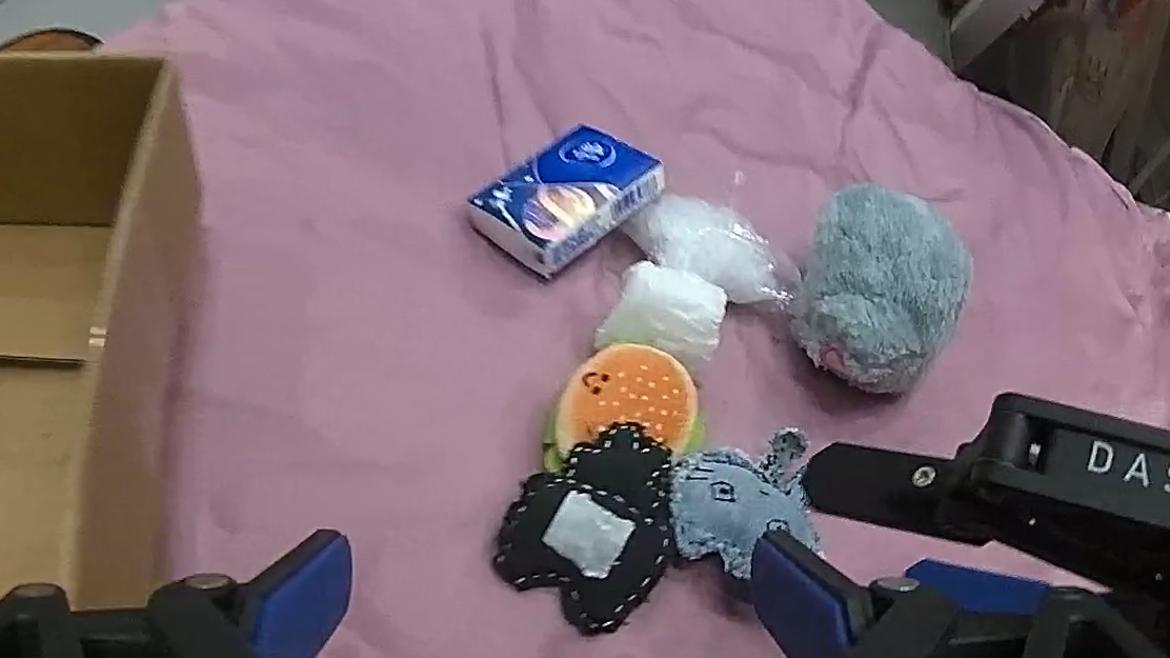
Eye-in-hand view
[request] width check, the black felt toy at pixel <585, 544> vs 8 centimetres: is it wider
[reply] nope
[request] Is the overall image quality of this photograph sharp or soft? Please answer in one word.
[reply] Soft
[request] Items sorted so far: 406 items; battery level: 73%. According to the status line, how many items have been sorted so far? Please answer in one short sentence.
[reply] So far, 406 items have been sorted.
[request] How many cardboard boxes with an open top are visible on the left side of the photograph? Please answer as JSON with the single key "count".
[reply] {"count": 1}
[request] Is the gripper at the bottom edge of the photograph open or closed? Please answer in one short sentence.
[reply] The gripper is open.
